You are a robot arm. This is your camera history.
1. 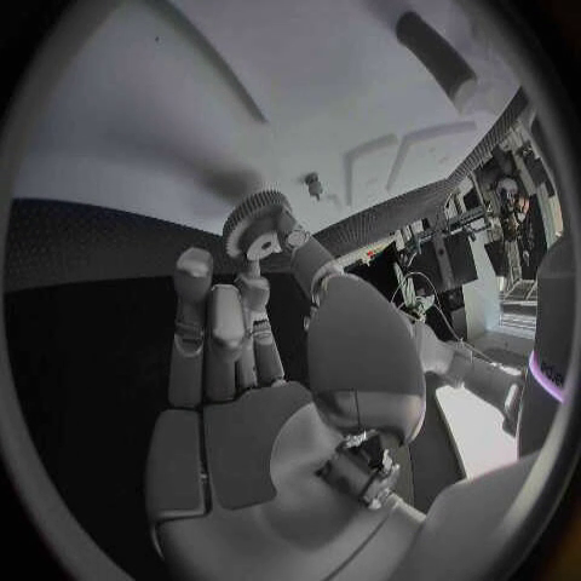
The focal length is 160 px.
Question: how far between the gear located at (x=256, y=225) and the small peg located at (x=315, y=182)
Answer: Around 7.2 centimeters

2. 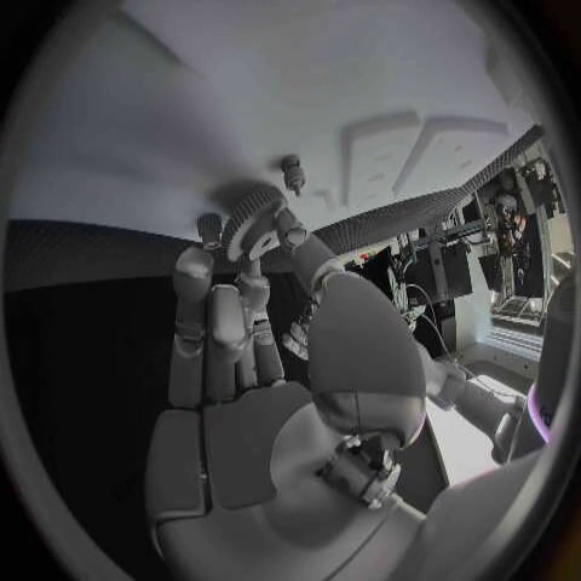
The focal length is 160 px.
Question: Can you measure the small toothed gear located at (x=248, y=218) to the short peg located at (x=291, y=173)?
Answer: Around 3.8 centimeters

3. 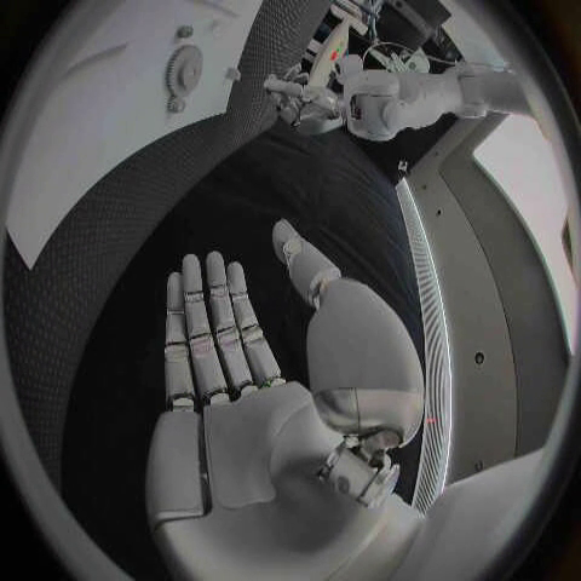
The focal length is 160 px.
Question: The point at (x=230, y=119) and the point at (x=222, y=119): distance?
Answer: Around 3.9 centimeters

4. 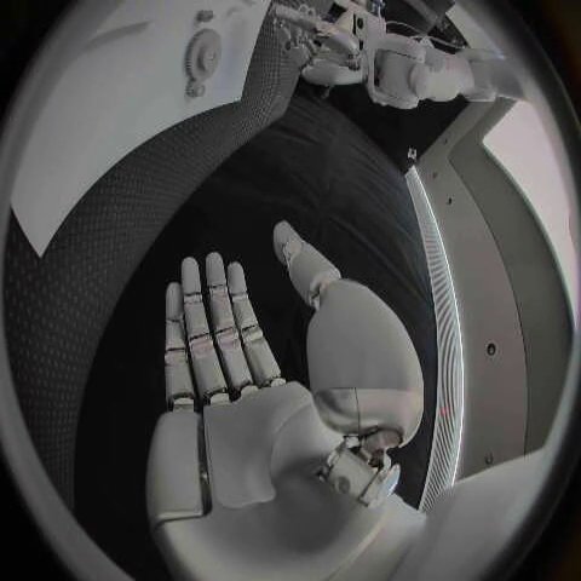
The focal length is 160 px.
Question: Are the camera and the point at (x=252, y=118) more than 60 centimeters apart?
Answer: No

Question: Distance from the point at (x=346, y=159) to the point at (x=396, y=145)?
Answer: Around 150.7 centimeters

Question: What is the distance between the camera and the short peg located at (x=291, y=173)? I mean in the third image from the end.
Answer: Around 9.2 centimeters

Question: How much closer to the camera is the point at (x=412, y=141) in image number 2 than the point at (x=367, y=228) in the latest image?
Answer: 94.0 centimeters

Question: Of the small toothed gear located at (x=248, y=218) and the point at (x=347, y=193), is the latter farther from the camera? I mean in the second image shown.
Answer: Yes

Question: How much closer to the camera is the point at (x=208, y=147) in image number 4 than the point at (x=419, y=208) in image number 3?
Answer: 143.7 centimeters

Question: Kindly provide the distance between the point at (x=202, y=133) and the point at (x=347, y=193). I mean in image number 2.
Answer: Around 13.5 centimeters

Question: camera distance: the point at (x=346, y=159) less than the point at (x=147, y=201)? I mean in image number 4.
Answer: No

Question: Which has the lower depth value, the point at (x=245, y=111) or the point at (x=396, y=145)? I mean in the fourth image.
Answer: The point at (x=245, y=111)

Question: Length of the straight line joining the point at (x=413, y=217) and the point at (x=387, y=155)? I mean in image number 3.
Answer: Around 95.1 centimeters

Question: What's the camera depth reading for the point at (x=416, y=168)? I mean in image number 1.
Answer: Around 15.4 centimeters

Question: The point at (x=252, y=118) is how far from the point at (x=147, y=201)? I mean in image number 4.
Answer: Around 33.8 centimeters

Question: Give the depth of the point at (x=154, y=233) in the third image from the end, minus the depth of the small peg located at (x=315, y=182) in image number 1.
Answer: -2.9 centimeters

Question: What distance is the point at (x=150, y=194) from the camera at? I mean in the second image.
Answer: Around 7.5 centimeters

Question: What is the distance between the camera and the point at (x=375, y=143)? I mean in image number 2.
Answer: Around 8.0 centimeters

